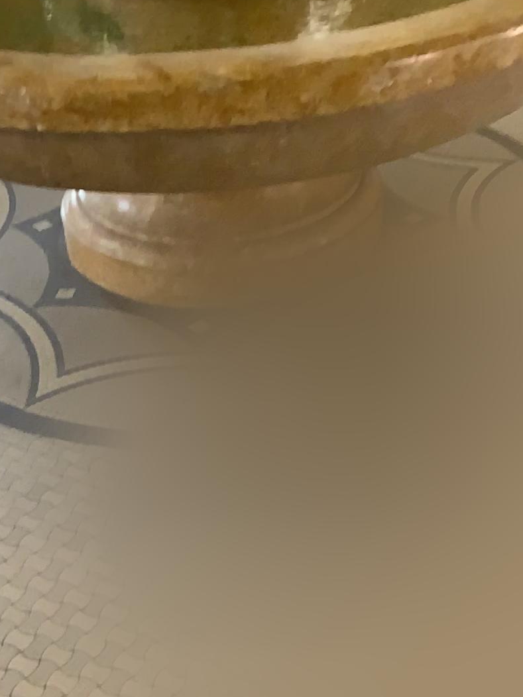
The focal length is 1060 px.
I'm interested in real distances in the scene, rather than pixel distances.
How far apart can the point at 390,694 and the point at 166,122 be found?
3.31ft

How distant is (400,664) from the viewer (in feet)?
5.69

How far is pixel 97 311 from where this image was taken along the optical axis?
2658 mm

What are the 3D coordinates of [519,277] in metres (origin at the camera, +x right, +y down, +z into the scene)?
(0.65, -0.18, 2.68)

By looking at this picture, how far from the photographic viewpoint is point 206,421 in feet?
7.48

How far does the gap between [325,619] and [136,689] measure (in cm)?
34

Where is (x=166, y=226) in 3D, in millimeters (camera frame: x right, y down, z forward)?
(-237, -302, 2622)

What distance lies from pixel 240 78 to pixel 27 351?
103cm

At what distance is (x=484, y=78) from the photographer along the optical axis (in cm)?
196

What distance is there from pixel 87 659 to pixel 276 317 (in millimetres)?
1095

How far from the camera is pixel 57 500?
209cm

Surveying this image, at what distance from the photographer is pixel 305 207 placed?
2659 mm

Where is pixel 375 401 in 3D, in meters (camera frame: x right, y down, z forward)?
(0.25, 0.11, 2.30)

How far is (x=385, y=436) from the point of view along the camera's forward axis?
221 centimetres

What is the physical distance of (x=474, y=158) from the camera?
3.21 metres

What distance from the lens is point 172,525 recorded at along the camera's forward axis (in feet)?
6.64
